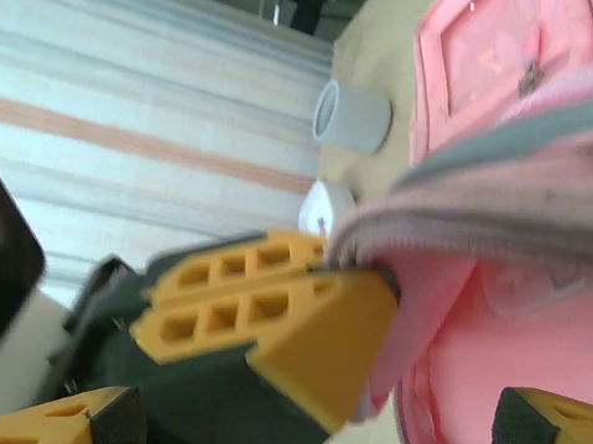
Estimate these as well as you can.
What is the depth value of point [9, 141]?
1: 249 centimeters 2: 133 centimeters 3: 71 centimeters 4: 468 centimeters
3
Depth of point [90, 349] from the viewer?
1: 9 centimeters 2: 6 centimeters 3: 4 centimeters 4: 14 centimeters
4
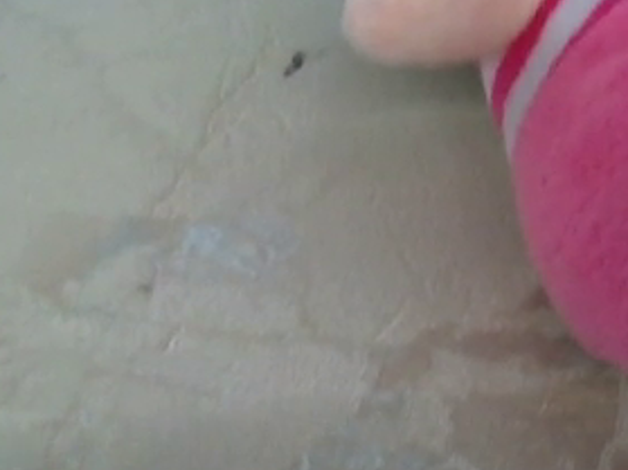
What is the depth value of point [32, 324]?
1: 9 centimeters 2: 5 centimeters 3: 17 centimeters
3
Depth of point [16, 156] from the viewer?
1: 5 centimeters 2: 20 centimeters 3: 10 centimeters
2
